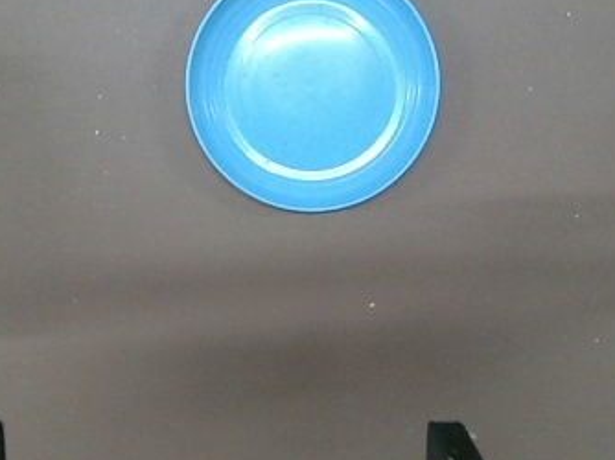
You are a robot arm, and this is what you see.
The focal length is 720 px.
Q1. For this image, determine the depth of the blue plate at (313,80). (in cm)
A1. 57.1

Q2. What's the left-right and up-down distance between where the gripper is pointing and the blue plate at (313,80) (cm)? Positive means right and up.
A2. (+5.0, +9.5)

